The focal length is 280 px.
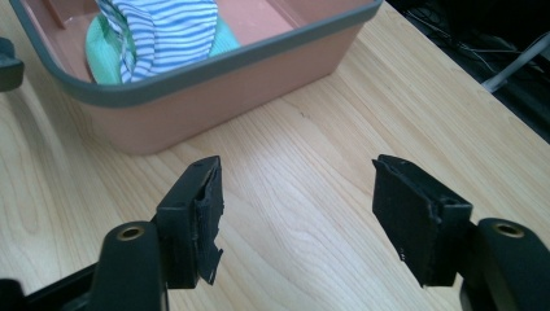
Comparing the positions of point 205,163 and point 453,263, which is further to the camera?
point 205,163

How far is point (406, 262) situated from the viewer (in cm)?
8.2

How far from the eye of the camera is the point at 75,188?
205mm

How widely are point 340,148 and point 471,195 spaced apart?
13.8 centimetres

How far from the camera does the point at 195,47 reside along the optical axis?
0.253 m

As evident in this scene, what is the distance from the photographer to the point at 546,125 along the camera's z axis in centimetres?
138.9

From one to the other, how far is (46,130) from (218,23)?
0.581ft

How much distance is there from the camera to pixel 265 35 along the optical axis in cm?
32.2

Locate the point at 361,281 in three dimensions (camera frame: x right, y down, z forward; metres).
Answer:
(0.066, 0.096, 0.213)

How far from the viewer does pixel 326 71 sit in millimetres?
299

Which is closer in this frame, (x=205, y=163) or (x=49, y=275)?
(x=205, y=163)

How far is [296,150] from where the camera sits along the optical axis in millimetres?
258

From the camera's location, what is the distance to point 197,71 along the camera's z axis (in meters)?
0.171

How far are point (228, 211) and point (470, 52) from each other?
1.762 metres

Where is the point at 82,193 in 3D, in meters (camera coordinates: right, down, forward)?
(-0.140, 0.028, 0.204)

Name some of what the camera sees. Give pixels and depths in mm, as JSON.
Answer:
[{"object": "blue-and-white striped cloth", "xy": [167, 25], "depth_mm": 255}, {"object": "tub", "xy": [226, 64], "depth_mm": 180}]

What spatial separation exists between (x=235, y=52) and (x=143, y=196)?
126 mm

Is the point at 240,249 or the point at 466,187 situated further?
the point at 466,187
